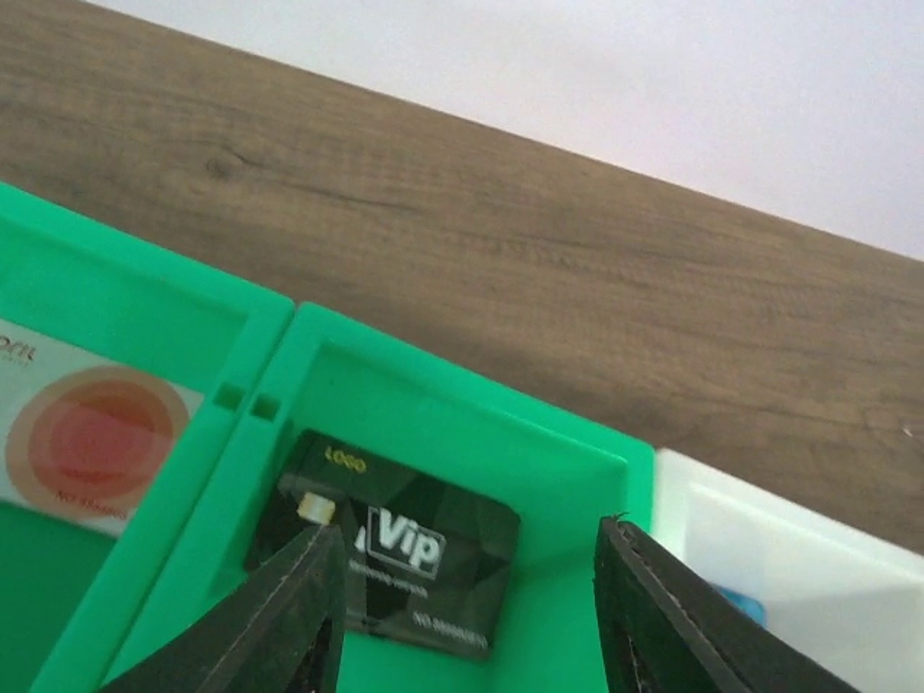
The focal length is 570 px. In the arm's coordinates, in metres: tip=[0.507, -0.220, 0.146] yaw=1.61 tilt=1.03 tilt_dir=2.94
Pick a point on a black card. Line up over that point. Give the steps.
Black card: pixel (430, 547)
Where the gripper would land: (341, 628)
Offset right in the image ~ 0.027 m
Offset up in the image ~ 0.026 m
Image right, in the arm's axes = (cos(yaw), sin(yaw)) = (cos(1.61), sin(1.61)) = (-0.039, 0.999)
Image up, in the arm's axes = (-sin(yaw), cos(yaw)) = (-0.999, -0.039)
Move = offset right * image right + offset up * image up = 0.027 * (-0.039, 0.999) + 0.026 * (-0.999, -0.039) = (-0.027, 0.026) m
Goal = tip + move = (0.507, -0.220) + (-0.027, 0.026) = (0.480, -0.194) m
Distance to move = sqrt((-0.027)**2 + 0.026**2) = 0.037 m
Lined up before moving (within 0.02 m)? 0.037 >= 0.02, so no
